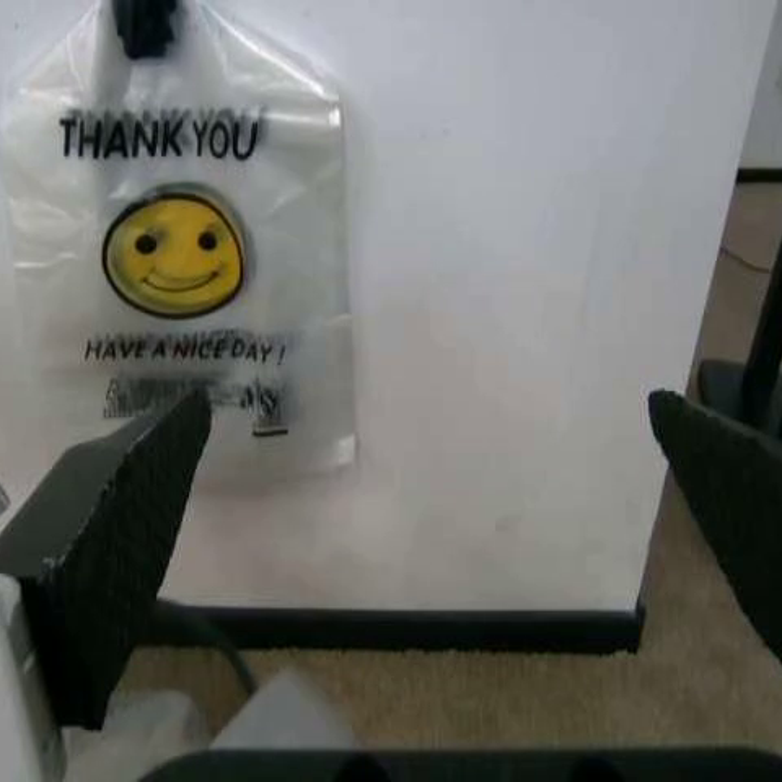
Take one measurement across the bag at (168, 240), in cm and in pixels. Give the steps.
Actual size: about 30.5 cm
Edge pixels: (12, 247), (343, 234)
Size in pixels = sqrt((343 - 12)^2 + (247 - 234)^2) = 331 px
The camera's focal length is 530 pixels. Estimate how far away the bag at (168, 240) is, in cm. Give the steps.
Depth = focal length * actual size / size in pixels = 530 * 30.5 / 331 = 48.8 cm
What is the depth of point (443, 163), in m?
0.467
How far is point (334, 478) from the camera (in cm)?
58.4
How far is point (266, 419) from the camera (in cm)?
54.4
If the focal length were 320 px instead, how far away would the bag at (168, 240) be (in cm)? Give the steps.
Depth = focal length * actual size / size in pixels = 320 * 30.5 / 331 = 29.5 cm
